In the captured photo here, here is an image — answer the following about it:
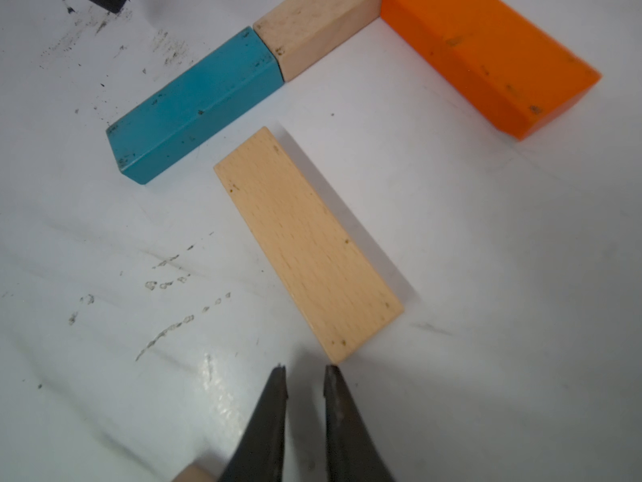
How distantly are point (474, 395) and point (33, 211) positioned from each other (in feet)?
0.736

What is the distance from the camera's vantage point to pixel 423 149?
0.380 ft

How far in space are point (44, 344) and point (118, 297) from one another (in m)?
0.041

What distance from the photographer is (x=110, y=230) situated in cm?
12.8

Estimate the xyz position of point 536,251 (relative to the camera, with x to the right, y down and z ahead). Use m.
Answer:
(0.076, 0.003, 0.101)

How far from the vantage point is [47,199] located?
139mm

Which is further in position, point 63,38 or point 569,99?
point 63,38

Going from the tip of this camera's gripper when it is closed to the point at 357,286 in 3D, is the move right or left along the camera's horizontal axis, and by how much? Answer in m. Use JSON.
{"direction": "right", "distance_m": 0.018}

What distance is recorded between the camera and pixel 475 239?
105 millimetres

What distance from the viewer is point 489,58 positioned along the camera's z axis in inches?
4.24

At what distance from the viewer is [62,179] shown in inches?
5.53

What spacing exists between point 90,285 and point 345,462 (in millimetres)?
132

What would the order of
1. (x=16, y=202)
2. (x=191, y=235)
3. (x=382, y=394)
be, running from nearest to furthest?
1. (x=382, y=394)
2. (x=191, y=235)
3. (x=16, y=202)

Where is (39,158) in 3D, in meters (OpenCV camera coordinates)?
(-0.169, -0.046, 0.147)

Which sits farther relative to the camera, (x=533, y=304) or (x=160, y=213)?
(x=160, y=213)

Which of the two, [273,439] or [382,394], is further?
[382,394]

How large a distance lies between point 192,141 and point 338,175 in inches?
2.93

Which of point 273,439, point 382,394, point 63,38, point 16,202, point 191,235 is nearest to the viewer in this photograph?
point 273,439

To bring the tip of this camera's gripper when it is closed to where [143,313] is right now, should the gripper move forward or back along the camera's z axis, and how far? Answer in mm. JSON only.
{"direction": "forward", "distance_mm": 18}

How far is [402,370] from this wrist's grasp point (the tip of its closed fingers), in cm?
3.5

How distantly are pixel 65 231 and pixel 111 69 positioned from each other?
10.0 centimetres

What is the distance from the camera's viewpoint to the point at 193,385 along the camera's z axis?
10.5 centimetres

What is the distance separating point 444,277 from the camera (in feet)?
0.338

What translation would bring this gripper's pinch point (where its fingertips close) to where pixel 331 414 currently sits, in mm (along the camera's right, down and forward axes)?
(9, 1, -15)

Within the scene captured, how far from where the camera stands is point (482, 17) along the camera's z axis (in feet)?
0.369

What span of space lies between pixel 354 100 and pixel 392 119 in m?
0.020

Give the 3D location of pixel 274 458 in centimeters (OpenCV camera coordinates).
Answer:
(-1.3, 5.4, 7.3)
